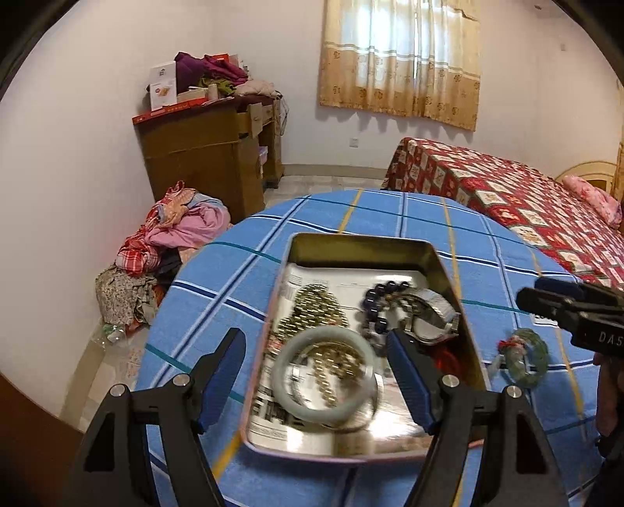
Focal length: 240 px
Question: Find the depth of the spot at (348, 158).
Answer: 2070 mm

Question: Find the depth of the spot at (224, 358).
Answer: 88 mm

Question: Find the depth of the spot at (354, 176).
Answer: 2161 mm

